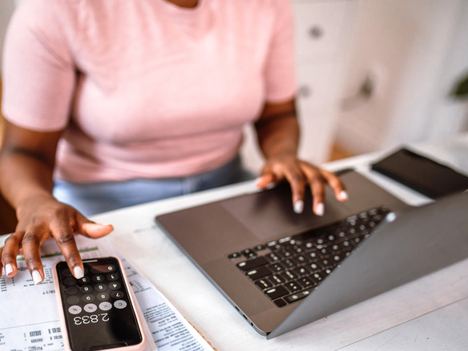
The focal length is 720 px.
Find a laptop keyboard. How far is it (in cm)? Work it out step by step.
Pixel: (304, 257)
Endpoints: (252, 280), (389, 211)
Size in the image = √((389 - 252)² + (280 - 211)²) = 153 px
Actual size ≈ 19.8 cm
Depth = focal length · actual size / size in the image = 720 · 19.8 / 153 = 93.2 cm
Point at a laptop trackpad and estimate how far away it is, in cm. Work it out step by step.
Pixel: (280, 212)
Endpoints: (220, 204), (347, 214)
Size in the image = √((347 - 220)² + (214 - 204)²) = 127 px
Actual size ≈ 18.3 cm
Depth = focal length · actual size / size in the image = 720 · 18.3 / 127 = 103.7 cm
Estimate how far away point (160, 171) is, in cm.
122.2
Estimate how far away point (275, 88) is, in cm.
131.8
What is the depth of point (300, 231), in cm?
98.9
